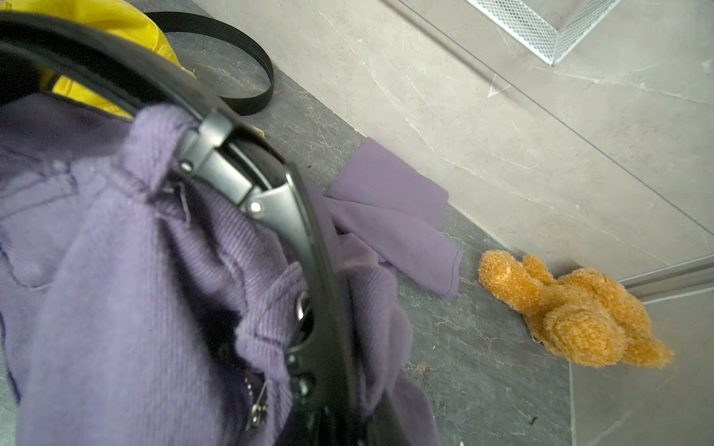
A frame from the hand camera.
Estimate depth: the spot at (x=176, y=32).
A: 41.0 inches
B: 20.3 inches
B
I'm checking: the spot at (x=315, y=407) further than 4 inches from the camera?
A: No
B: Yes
A
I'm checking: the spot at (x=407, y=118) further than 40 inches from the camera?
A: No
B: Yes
A
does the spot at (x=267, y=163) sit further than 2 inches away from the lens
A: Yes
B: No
A
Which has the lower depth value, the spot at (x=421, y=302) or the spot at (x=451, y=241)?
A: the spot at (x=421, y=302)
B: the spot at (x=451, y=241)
A
